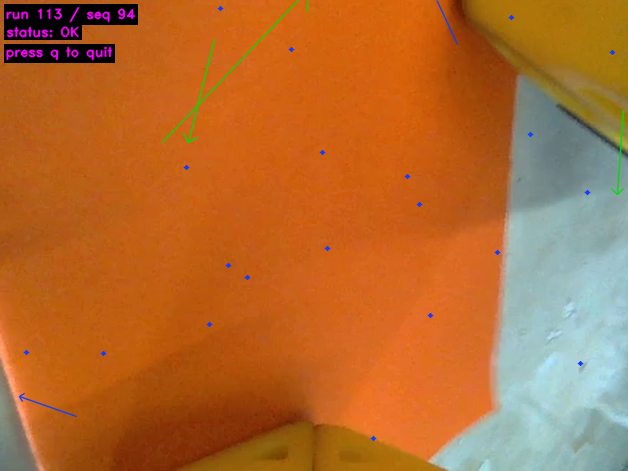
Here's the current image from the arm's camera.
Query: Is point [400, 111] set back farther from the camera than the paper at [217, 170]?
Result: Yes
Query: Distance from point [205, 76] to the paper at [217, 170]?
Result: 0.01 m
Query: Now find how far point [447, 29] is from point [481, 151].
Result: 0.03 m
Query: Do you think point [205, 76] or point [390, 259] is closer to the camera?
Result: Point [205, 76]
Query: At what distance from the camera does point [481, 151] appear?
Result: 0.11 m
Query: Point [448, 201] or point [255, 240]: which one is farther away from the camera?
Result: Point [448, 201]
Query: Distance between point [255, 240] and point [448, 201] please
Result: 0.05 m
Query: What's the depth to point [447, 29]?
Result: 0.09 m
